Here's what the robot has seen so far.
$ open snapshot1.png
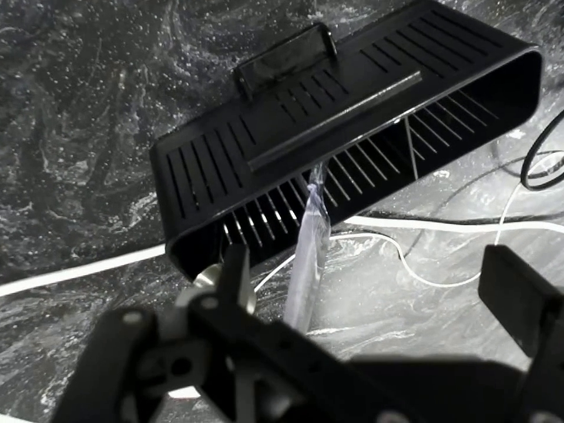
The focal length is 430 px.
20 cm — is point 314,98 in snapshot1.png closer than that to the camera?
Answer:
No
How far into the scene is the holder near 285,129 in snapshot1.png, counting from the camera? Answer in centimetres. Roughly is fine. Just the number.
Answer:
30
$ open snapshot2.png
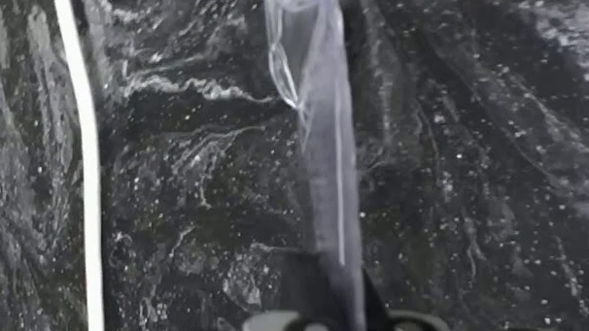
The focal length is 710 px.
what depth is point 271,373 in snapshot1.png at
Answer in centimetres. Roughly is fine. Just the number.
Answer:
8
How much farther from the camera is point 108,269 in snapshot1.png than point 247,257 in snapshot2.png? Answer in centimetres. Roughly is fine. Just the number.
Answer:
7
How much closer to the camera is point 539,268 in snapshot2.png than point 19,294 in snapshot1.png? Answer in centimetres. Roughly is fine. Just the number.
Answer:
12
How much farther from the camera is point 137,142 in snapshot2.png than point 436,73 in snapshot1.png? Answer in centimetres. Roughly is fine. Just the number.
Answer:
11
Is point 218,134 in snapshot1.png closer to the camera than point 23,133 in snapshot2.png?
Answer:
Yes
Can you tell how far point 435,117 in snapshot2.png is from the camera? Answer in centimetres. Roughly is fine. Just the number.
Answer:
32
